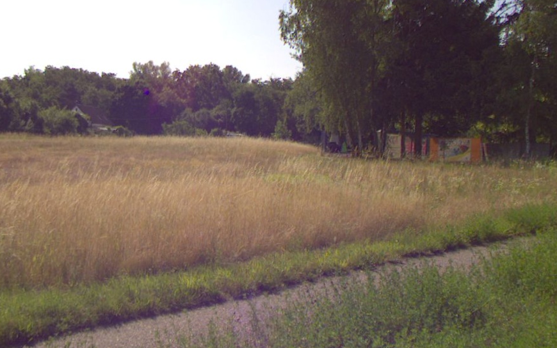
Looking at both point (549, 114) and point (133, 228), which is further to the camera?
point (549, 114)

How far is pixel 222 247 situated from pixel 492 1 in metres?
40.2

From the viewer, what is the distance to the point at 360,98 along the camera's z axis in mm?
45287

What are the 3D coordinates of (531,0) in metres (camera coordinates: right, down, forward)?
(13.12, -8.86, 36.36)

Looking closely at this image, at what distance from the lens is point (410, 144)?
49.7 metres

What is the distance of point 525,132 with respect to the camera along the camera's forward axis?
39538mm

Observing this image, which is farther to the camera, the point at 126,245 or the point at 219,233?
the point at 219,233

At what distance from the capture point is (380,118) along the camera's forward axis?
45.7 m

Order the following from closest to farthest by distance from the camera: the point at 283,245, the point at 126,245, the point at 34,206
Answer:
1. the point at 126,245
2. the point at 34,206
3. the point at 283,245

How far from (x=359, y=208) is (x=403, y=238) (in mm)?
1076

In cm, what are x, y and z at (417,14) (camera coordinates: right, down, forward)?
(883, -1003, 4339)

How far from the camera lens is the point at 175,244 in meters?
7.82

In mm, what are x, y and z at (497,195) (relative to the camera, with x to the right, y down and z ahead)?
(5085, 468, 16367)

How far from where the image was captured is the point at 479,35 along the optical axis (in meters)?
41.5

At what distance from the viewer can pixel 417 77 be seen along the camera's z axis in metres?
44.5

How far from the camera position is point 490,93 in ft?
140

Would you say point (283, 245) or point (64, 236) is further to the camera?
point (283, 245)

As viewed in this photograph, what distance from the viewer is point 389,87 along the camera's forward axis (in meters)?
46.5

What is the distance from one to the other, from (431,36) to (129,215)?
39.0 metres

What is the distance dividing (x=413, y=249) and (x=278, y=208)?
203cm

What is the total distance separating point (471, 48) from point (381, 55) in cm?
568

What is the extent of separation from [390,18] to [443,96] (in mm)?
7741

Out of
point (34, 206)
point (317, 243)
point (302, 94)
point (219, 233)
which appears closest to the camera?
point (34, 206)
